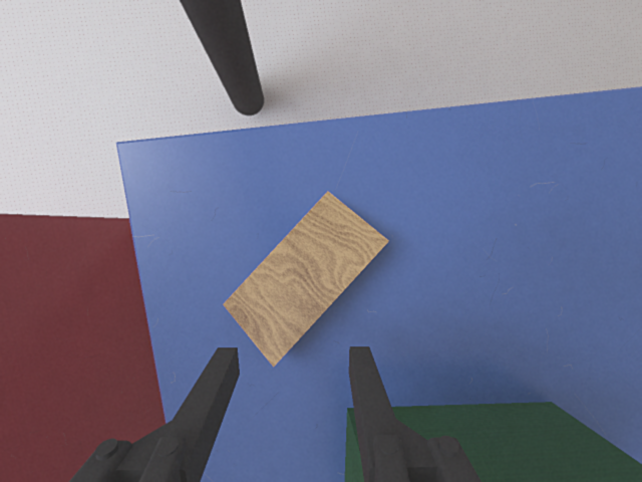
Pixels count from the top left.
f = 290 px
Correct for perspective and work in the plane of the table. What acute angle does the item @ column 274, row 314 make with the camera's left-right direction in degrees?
About 47°
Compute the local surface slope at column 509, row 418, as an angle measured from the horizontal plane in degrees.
About 90°
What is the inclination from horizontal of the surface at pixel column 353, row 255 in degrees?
About 27°
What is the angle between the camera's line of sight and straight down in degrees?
About 6°
